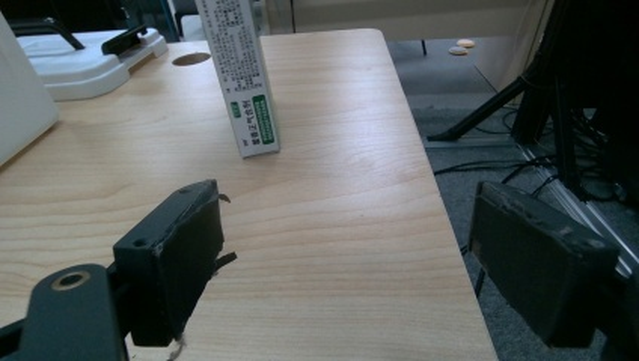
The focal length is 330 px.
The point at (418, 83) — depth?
About 1.84 m
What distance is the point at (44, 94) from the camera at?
About 0.28 m
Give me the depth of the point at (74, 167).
About 0.24 m
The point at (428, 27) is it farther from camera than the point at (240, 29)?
Yes
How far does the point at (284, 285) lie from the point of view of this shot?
About 0.15 m
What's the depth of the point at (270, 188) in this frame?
About 0.20 m
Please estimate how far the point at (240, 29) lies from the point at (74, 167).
About 0.17 m
